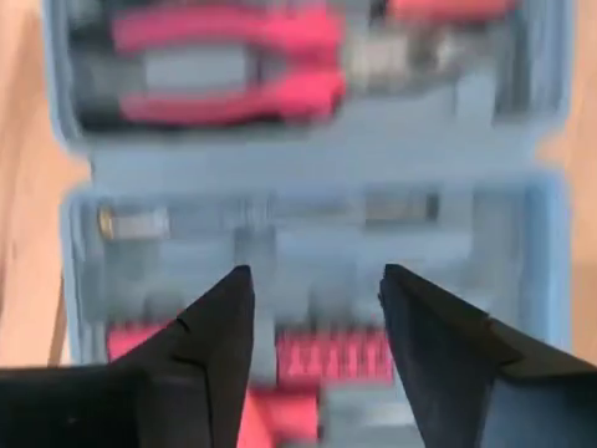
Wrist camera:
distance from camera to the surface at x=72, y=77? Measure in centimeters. Looks like 15.4 centimeters.
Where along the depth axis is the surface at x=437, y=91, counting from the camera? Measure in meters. I'd estimate 0.153 meters.
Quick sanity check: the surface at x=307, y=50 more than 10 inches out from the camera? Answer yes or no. no
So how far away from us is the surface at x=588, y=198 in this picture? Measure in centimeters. The surface at x=588, y=198 sits about 17.9 centimeters away.
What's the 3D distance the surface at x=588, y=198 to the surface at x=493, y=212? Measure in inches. roughly 2.0 inches
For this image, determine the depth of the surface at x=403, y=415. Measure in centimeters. Looks like 16.8 centimeters.
